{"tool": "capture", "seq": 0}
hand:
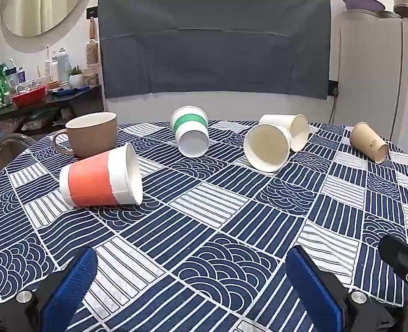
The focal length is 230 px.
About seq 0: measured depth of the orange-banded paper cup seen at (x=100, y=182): 236 millimetres.
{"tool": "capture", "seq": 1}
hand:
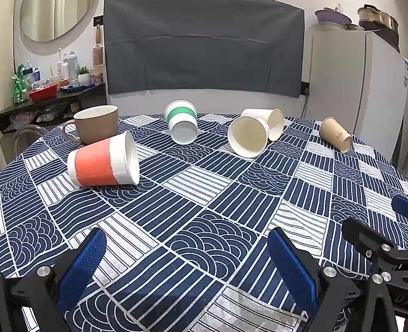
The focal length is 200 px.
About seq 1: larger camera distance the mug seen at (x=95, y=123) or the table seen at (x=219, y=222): The mug.
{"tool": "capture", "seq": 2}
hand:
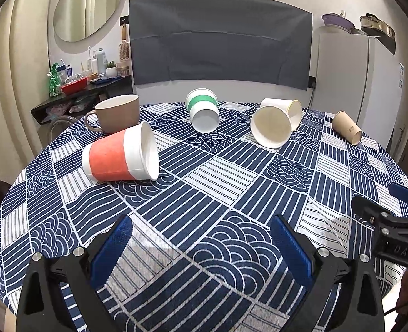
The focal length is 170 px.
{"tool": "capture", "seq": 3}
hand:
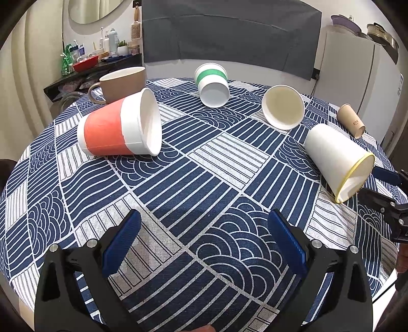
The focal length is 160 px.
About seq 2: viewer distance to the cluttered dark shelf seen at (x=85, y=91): 665 millimetres.
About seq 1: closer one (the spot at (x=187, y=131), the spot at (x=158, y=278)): The spot at (x=158, y=278).
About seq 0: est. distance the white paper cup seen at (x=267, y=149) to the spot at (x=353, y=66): 1018 millimetres.
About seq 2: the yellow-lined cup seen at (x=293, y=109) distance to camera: 337 millimetres.
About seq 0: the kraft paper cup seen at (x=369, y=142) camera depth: 419 millimetres.
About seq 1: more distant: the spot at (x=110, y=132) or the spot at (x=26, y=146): The spot at (x=26, y=146).
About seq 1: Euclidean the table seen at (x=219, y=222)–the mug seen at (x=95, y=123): 299 millimetres.
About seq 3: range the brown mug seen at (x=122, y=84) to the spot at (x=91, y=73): 679 millimetres.
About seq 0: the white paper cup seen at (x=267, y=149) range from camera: 361 millimetres.
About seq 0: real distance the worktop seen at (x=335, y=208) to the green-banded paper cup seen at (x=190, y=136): 249 millimetres.
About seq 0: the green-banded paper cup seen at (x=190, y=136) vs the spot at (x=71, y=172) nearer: The spot at (x=71, y=172).
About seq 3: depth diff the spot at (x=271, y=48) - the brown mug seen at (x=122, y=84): 477 millimetres.
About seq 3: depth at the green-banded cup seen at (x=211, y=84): 241 millimetres.
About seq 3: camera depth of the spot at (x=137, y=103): 125 millimetres.
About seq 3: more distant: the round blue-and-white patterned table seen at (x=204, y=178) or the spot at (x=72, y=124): The spot at (x=72, y=124).
